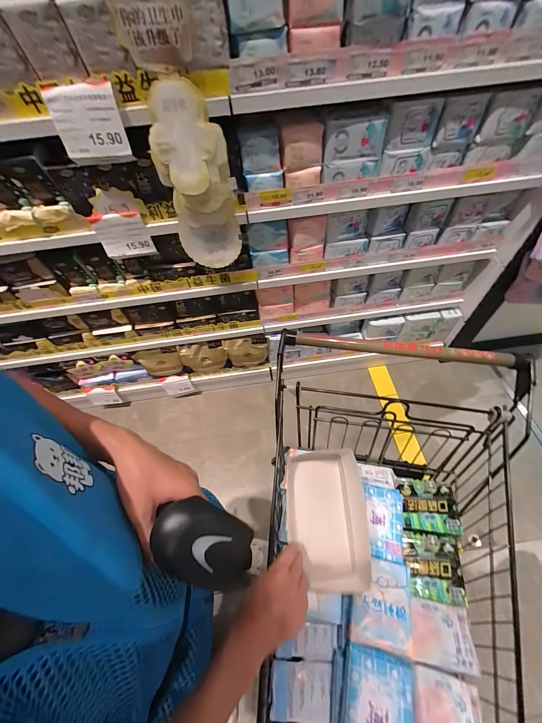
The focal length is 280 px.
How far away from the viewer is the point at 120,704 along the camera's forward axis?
0.254 m

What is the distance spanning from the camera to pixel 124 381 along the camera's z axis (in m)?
1.492

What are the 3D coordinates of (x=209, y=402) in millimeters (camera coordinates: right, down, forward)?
(-350, 235, 1611)

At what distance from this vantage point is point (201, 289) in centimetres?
107.1

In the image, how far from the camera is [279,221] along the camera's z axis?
89.1cm

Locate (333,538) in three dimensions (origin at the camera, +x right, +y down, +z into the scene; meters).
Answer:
(0.107, 0.302, 0.471)

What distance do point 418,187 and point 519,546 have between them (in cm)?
141.4

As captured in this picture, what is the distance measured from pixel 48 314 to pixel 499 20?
1533 millimetres

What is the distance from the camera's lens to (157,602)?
28.1 centimetres

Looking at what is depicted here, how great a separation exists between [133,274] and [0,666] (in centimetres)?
104.3

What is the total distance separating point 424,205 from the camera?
0.895 m

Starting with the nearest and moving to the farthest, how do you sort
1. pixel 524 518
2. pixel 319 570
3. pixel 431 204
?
pixel 319 570
pixel 431 204
pixel 524 518

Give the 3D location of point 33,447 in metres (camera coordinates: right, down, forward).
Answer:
(-0.181, 0.066, 0.220)

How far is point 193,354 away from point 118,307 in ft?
1.234

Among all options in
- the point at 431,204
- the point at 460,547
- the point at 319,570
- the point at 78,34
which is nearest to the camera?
the point at 319,570

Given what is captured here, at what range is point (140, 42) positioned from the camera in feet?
1.765

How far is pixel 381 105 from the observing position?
677mm

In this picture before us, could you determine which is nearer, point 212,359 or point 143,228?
point 143,228

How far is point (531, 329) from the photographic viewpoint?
5.168 ft

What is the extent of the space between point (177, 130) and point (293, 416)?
1.204 meters

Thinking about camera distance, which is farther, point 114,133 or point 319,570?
point 114,133

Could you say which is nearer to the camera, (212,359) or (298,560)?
(298,560)

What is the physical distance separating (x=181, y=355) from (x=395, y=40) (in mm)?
1221
